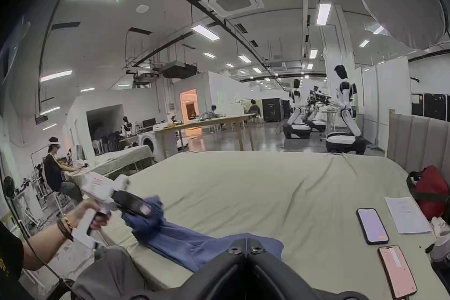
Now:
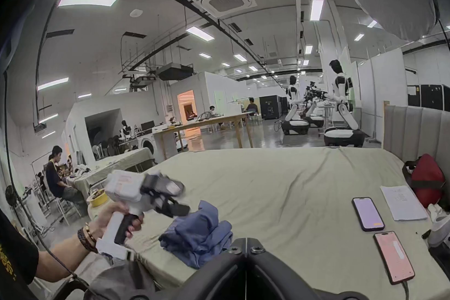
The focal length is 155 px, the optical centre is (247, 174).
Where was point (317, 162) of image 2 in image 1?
[321, 169]
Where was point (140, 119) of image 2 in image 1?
[141, 116]
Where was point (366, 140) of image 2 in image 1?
[368, 147]
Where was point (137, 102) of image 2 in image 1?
[139, 98]
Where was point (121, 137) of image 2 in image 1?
[121, 133]
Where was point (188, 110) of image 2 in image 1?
[190, 109]
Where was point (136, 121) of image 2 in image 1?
[137, 118]
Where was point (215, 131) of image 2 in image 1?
[217, 132]
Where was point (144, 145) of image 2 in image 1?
[144, 142]
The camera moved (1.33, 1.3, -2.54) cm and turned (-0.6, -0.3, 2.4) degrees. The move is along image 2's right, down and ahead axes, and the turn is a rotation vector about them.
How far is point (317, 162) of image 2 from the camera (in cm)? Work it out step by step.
Same point in image 1: (321, 169)
Lens distortion: too large to triangulate
Depth ≈ 83.7 cm
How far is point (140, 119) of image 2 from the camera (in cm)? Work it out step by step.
Same point in image 1: (141, 116)
Lens distortion: too large to triangulate
Depth ≈ 609.5 cm
